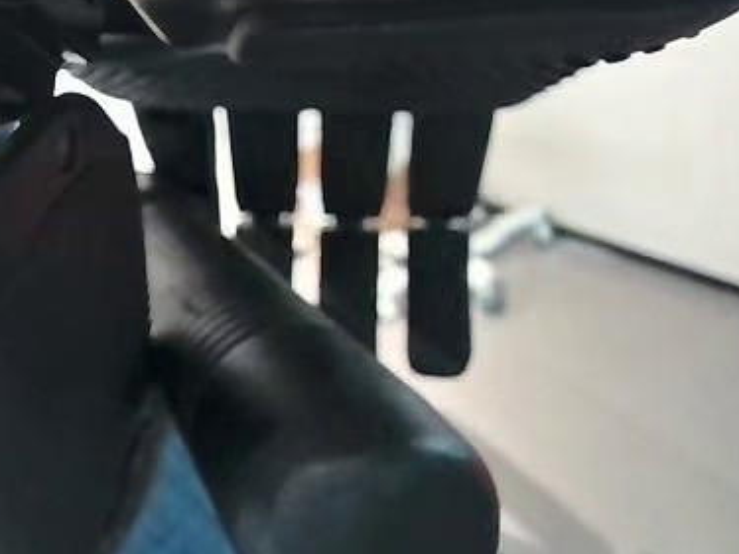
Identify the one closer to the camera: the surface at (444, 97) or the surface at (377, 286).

The surface at (444, 97).

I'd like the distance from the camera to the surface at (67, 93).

6 cm.

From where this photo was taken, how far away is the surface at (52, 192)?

6 cm.

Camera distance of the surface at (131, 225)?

7 cm.

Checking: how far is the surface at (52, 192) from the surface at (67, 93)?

1 cm.

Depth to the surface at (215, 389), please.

7 cm.

